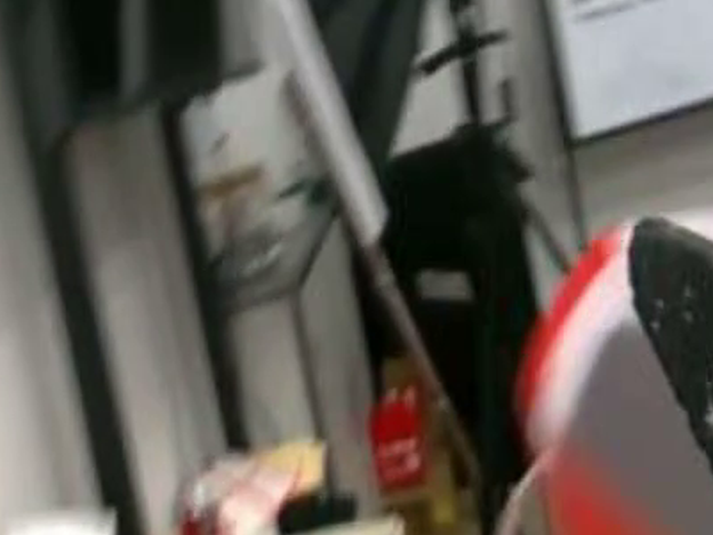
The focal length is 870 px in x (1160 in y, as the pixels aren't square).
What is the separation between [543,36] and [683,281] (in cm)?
243.1

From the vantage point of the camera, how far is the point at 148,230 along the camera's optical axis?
132.6 cm

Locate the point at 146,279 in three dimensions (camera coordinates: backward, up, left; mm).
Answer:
(-1288, -15, 320)

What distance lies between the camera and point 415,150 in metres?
2.738

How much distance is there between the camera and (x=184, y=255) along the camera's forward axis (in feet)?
4.764

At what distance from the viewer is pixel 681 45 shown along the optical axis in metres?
2.392

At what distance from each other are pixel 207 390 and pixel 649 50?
1481 millimetres

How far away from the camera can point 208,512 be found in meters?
1.273

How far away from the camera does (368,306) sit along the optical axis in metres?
2.832

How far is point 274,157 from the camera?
2813mm

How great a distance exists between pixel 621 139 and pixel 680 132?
0.156 metres

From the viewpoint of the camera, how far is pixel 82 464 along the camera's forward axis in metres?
1.056

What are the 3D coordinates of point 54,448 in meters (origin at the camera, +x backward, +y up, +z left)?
(-1.001, -0.165, 0.362)

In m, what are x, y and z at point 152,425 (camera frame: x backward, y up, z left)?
(-1.242, -0.174, 0.299)

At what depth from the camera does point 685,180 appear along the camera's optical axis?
264.2cm

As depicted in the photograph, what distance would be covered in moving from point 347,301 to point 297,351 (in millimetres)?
723
